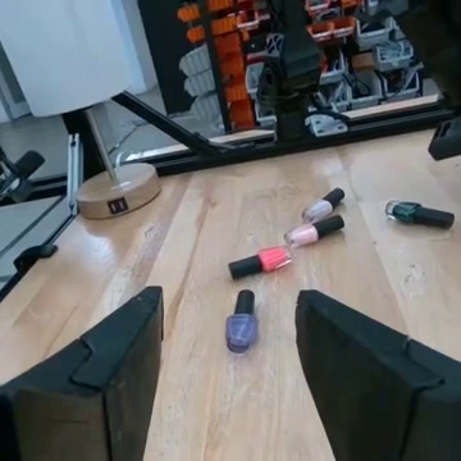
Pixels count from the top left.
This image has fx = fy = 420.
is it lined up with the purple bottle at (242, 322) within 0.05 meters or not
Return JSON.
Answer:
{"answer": false}
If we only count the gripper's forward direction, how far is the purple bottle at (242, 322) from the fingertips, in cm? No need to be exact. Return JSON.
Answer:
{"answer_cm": 19}
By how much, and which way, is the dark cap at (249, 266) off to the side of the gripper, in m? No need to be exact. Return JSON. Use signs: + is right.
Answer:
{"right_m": 0.05}
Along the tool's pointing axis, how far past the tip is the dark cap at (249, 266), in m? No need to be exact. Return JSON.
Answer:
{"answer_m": 0.27}
